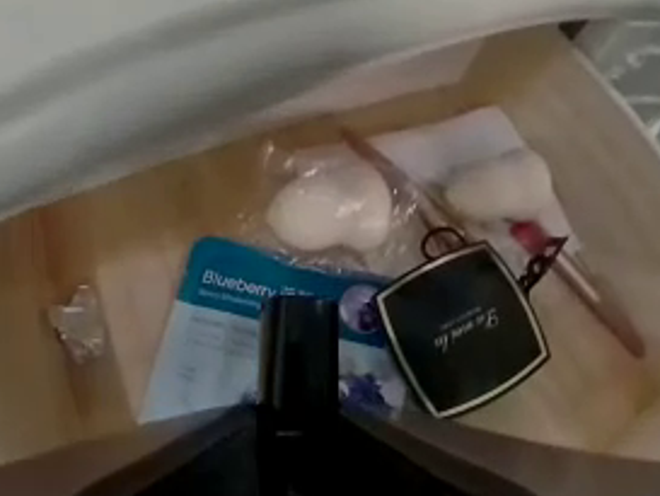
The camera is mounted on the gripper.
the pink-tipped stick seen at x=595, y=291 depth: 17.2cm
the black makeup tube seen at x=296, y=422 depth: 9.9cm
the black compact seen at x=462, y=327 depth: 14.0cm
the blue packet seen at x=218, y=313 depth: 16.5cm
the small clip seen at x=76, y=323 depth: 16.2cm
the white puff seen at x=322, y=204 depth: 16.6cm
